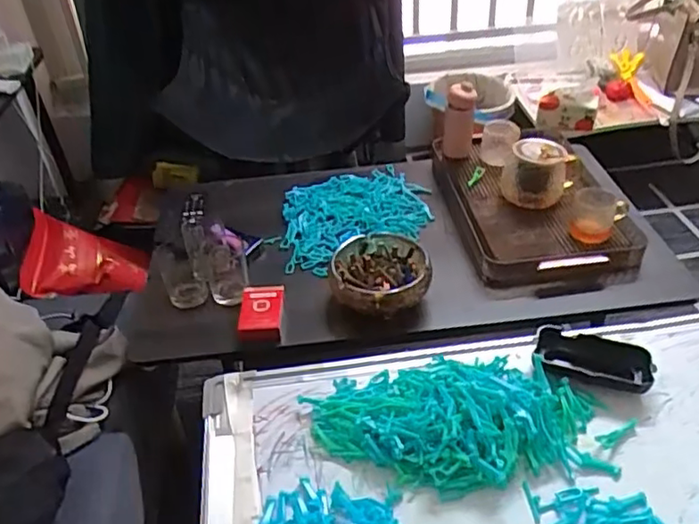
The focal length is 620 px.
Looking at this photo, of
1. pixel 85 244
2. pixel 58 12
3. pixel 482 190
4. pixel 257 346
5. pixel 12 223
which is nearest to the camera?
pixel 257 346

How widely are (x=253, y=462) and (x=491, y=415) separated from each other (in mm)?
212

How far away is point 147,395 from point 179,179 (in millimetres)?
1178

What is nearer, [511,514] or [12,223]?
[511,514]

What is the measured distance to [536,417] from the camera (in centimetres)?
53.9

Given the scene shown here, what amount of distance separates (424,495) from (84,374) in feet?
1.872

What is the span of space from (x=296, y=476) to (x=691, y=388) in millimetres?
386

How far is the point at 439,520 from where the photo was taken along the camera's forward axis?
499 millimetres

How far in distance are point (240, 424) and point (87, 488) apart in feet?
1.085

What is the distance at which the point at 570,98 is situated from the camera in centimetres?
149.1

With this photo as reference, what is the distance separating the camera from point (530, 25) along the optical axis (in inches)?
70.37

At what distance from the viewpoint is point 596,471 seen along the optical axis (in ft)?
1.726

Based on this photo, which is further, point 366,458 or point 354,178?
point 354,178

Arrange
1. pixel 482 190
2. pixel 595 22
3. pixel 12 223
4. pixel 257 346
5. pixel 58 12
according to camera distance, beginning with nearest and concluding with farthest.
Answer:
pixel 257 346 < pixel 482 190 < pixel 12 223 < pixel 595 22 < pixel 58 12

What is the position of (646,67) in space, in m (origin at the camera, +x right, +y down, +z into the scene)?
(0.828, -0.542, 1.725)

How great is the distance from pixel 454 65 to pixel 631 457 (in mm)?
1473

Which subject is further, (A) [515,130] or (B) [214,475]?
(A) [515,130]

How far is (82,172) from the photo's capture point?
6.942ft

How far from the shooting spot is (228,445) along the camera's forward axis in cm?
55.4

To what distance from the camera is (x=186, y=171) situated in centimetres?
190.9

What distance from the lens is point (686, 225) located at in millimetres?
1604

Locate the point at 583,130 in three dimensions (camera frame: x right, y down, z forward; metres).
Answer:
(0.580, -0.326, 1.536)

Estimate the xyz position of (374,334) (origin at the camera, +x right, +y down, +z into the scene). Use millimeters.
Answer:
(33, 97, 829)
